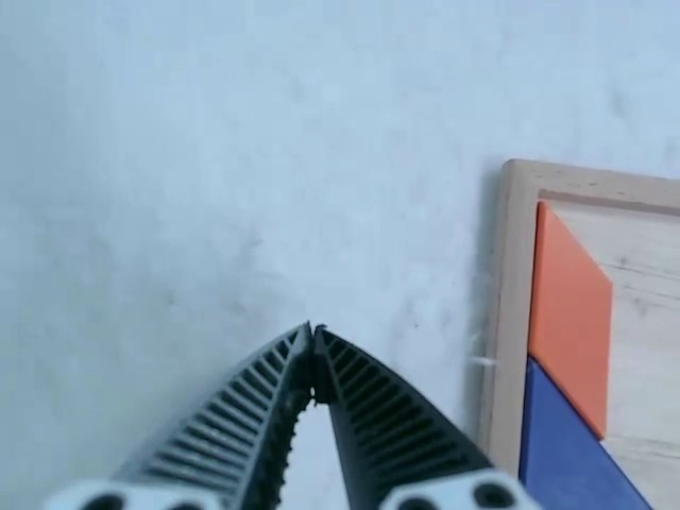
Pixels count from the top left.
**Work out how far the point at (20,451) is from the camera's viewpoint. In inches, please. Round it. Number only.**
5

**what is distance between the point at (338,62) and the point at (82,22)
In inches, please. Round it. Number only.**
3

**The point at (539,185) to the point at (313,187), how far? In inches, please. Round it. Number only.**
3

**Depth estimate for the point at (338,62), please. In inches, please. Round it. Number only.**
7

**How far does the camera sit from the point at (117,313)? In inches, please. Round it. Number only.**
6

